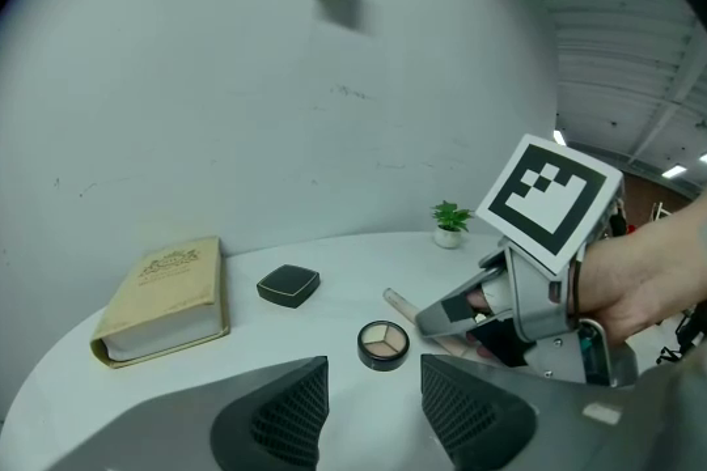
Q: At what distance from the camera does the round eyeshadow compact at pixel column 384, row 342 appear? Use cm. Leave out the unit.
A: 17.9
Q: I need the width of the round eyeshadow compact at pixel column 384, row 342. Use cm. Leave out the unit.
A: 4.7
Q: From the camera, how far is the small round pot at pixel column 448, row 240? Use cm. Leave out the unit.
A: 41.7
